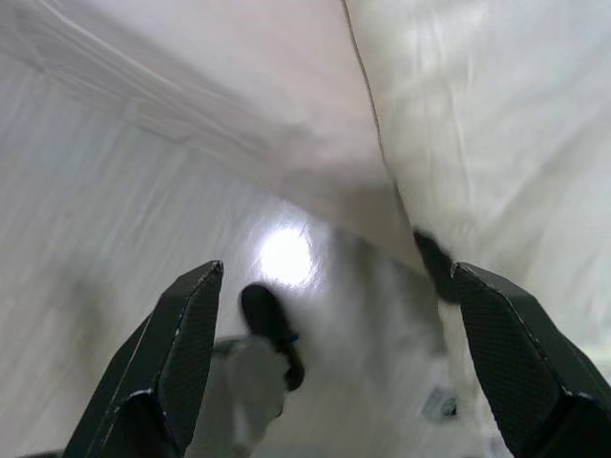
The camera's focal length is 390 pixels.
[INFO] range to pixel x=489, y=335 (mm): 92
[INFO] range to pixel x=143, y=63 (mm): 324
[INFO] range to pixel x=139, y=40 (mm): 298
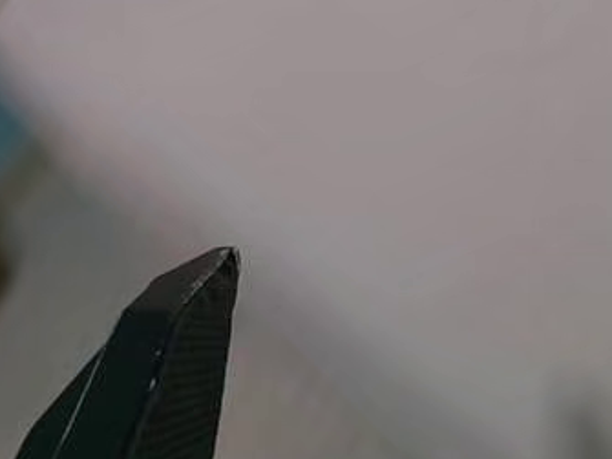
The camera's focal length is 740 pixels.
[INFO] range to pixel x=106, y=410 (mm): 81
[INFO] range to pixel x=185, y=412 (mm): 90
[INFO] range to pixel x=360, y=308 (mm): 289
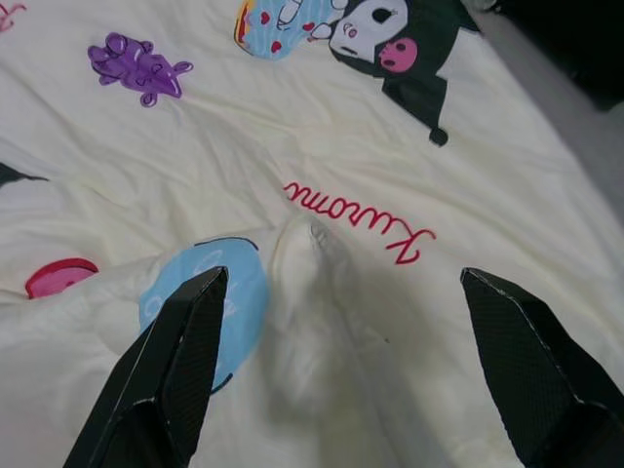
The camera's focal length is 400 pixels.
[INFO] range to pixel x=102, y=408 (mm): 65
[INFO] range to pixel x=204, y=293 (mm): 93
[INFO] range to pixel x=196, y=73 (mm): 468
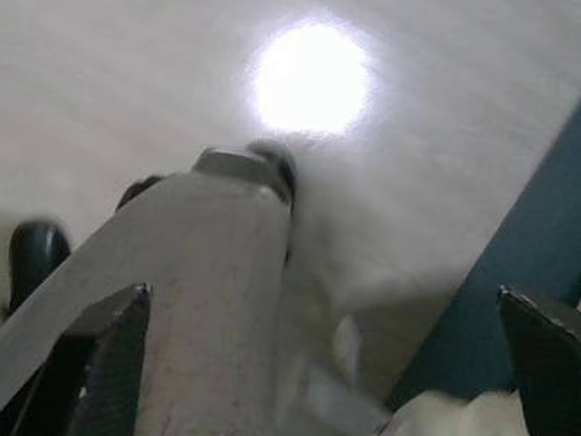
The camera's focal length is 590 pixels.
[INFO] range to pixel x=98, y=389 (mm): 82
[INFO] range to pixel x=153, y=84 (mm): 601
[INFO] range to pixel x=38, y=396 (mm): 76
